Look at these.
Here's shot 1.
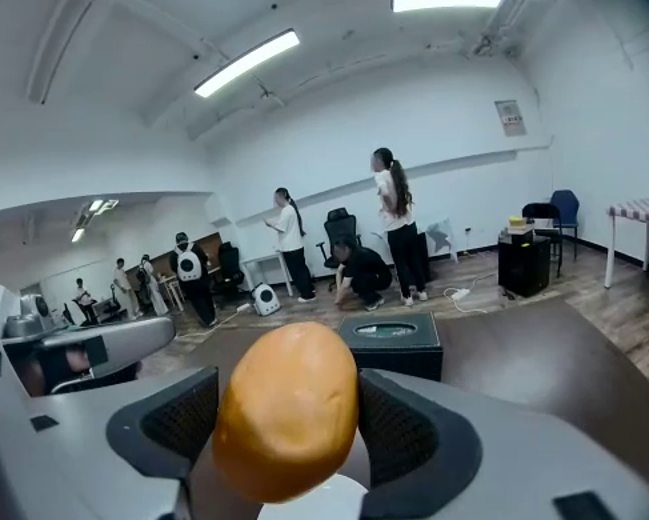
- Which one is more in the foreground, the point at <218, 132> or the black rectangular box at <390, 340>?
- The black rectangular box at <390, 340>.
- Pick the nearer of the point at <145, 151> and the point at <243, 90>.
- The point at <145, 151>.
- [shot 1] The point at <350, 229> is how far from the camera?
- 3.33 metres.
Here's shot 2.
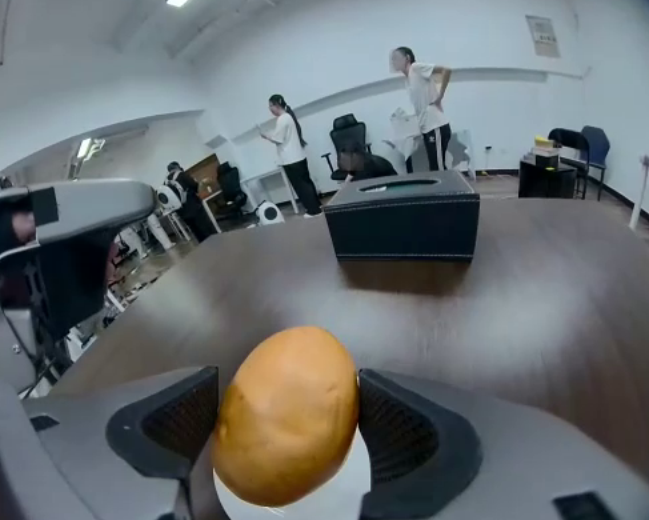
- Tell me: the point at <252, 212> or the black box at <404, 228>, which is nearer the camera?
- The black box at <404, 228>.
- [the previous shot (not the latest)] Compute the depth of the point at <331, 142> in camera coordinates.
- 3.18 metres.
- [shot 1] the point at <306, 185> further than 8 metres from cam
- No.
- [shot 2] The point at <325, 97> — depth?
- 2.64 metres.
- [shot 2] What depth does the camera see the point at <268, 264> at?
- 0.40 metres.
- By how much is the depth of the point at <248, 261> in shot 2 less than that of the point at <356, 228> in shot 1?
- 3.10 metres.
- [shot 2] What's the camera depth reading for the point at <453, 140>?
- 2.10 metres.
